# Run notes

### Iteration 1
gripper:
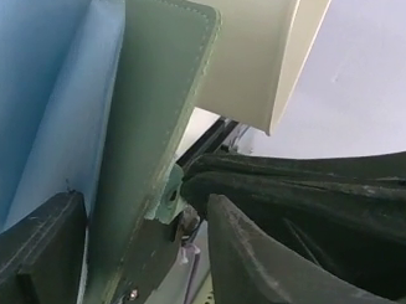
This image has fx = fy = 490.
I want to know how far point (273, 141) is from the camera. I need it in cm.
Point (273, 141) sits about 83.3cm away.

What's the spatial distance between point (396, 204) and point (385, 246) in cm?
Best guess: 1.5cm.

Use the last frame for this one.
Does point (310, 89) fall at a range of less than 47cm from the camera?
No


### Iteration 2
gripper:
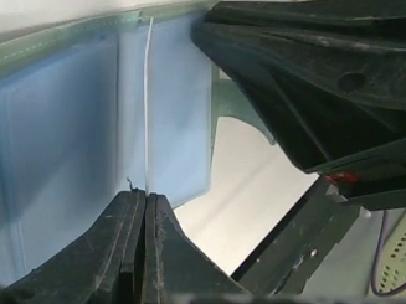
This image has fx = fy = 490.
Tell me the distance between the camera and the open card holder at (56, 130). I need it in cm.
I'd estimate 16.4cm.

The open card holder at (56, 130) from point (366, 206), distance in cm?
roughly 13.0cm

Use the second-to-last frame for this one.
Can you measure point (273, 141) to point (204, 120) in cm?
I'd say 39.6cm.

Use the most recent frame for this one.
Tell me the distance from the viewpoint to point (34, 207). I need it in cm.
Its depth is about 16.9cm.

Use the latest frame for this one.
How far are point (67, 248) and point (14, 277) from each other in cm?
Approximately 9.5cm.

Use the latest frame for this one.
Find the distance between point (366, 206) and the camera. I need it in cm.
Approximately 20.9cm.

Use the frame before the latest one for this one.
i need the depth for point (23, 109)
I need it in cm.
14.9cm or so.

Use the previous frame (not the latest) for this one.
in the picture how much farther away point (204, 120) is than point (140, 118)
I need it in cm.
31.5cm.

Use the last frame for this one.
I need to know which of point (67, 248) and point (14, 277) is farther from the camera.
Point (14, 277), by depth.

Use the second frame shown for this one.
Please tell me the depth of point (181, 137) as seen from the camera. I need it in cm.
About 22.9cm.

